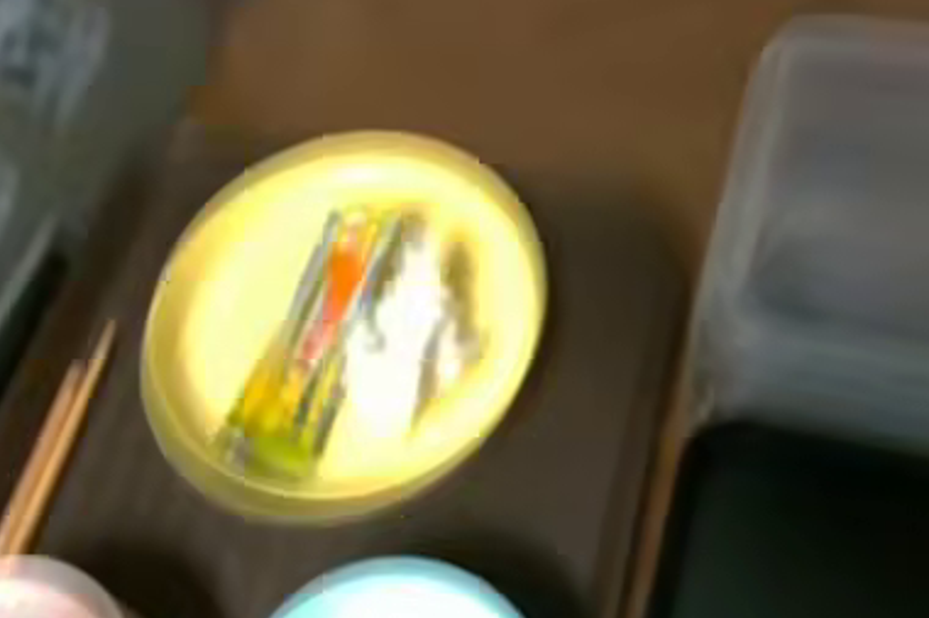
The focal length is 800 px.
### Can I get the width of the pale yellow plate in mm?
185

